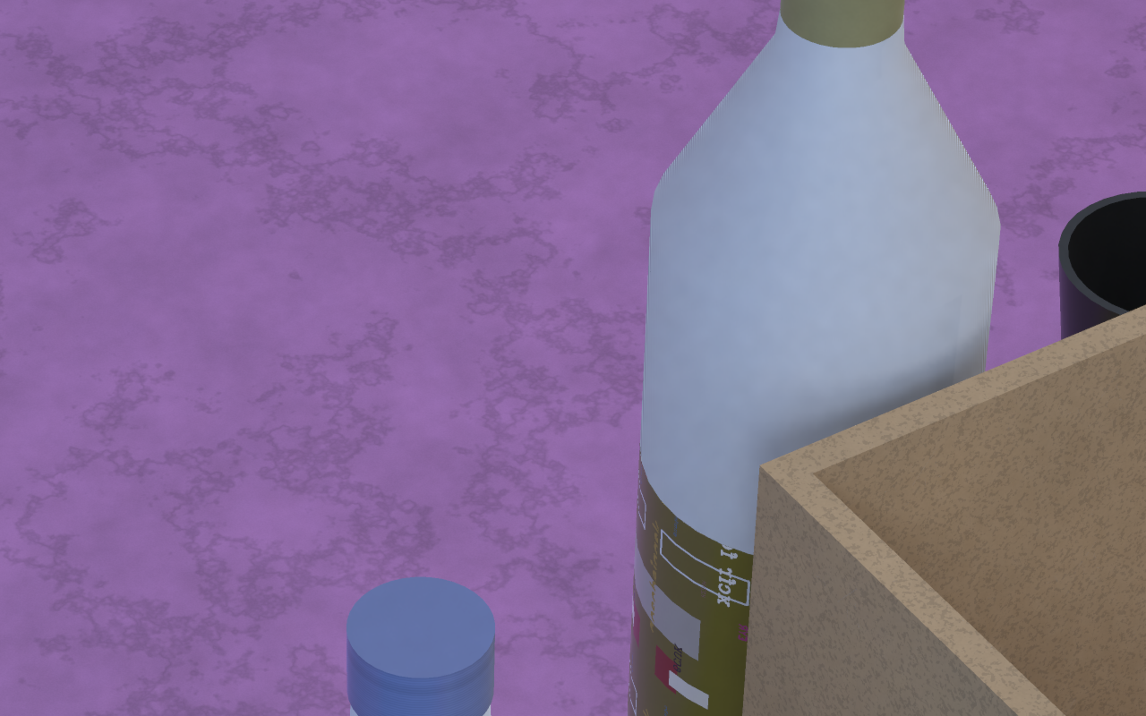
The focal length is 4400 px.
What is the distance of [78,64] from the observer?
2.72 metres

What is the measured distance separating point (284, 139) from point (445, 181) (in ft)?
0.35

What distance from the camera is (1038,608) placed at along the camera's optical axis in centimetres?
113.5

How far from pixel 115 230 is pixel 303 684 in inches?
15.91

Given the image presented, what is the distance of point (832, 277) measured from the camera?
1.07 m

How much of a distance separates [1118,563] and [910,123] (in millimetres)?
145

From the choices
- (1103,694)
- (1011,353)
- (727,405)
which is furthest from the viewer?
(1011,353)

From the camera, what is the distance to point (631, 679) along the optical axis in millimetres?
1200

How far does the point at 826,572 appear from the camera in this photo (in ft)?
3.42

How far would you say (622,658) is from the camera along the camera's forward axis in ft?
7.59

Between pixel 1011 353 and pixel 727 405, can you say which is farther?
pixel 1011 353

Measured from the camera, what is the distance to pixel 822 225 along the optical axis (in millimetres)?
1069

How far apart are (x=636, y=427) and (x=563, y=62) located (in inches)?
13.89

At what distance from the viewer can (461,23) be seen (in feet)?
9.06

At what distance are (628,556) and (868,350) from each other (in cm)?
130.3

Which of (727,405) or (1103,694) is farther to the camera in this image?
(1103,694)

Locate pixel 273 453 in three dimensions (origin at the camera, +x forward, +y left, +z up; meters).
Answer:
(2.435, 0.166, -0.053)

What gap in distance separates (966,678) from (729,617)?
148mm

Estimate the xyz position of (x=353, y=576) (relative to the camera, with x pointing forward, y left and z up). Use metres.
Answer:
(2.358, 0.118, -0.117)

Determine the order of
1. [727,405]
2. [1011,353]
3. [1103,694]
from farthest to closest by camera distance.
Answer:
[1011,353]
[1103,694]
[727,405]

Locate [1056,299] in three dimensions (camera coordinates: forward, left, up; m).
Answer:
(2.560, -0.281, 0.034)

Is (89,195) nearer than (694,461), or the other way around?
(694,461)

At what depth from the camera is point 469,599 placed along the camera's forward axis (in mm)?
892
